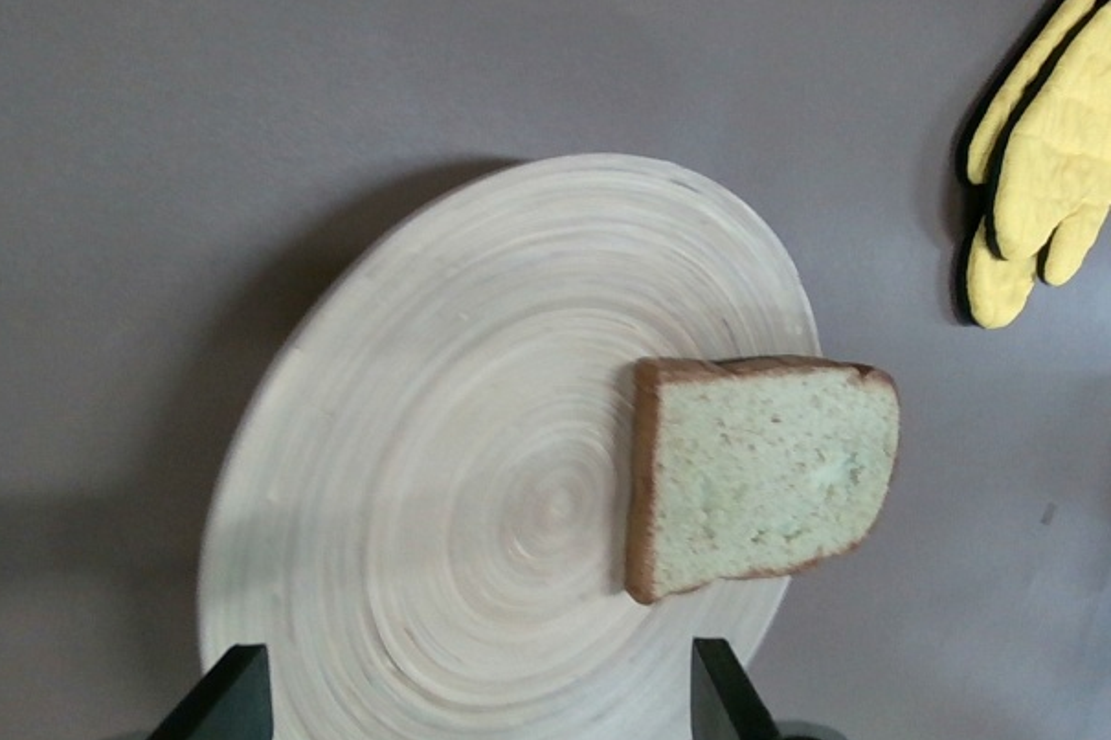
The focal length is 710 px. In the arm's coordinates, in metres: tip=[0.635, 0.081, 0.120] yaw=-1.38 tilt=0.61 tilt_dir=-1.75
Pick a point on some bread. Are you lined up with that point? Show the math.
Bread: at (766, 452)
Where the gripper would land if lowered straight down: (341, 498)
Gap right in the image: about 0.199 m
Gap up in the image: about -0.024 m, after correcting for the viewing angle (in raw pixels, the point is above the landing spot)
Image right, in the arm's axes = (cos(yaw), sin(yaw)) = (cos(-1.38), sin(-1.38)) = (0.190, -0.982)
Image up, in the arm's axes = (-sin(yaw), cos(yaw)) = (0.982, 0.190)
Move = gap right * image right + gap up * image up = 0.199 * (0.190, -0.982) + (-0.024) * (0.982, 0.190) = (0.014, -0.200) m
Goal = tip + move = (0.635, 0.081) + (0.014, -0.200) = (0.649, -0.119) m
Length of the move = sqrt(0.014^2 + (-0.200)^2) = 0.200 m
Lined up (within 0.02 m)? 0.200 >= 0.02, so no
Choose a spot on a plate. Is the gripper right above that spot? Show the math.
Plate: at (415, 535)
Where the gripper would land if lowered straight down: (341, 498)
Gap right in the image: about 0.030 m
Gap up in the image: about -0.028 m
Image right, in the arm's axes = (cos(yaw), sin(yaw)) = (cos(-1.38), sin(-1.38)) = (0.190, -0.982)
Image up, in the arm's axes = (-sin(yaw), cos(yaw)) = (0.982, 0.190)
Move = gap right * image right + gap up * image up = 0.030 * (0.190, -0.982) + (-0.028) * (0.982, 0.190) = (-0.022, -0.035) m
Goal = tip + move = (0.635, 0.081) + (-0.022, -0.035) = (0.613, 0.046) m
Length of the move = sqrt((-0.022)^2 + (-0.035)^2) = 0.041 m
Lined up (within 0.02 m)? 0.041 >= 0.02, so no
